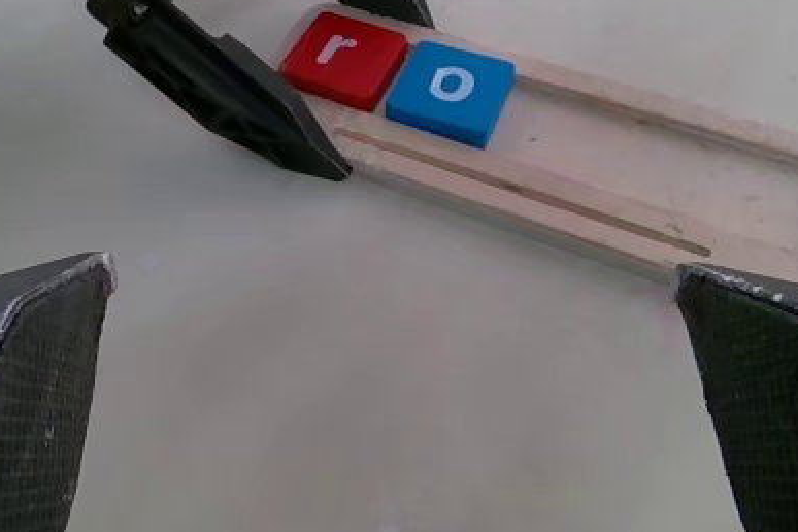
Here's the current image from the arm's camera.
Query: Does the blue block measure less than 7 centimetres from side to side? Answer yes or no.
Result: yes
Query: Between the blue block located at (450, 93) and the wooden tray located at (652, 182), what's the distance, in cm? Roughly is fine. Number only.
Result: 6
